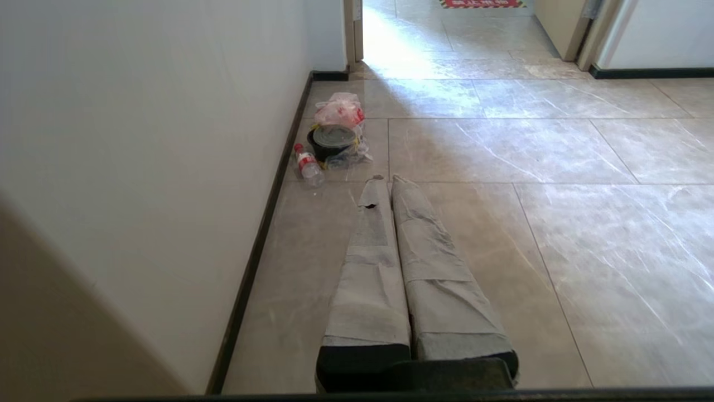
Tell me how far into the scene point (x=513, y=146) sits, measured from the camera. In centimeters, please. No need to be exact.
about 131 cm
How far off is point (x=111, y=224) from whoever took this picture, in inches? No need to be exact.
about 18 in
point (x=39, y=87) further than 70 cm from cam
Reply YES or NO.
NO
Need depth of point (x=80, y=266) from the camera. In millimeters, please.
about 399 mm
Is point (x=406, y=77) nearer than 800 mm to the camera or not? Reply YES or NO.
NO
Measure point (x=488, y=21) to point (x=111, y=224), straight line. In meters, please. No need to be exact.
about 2.52 m
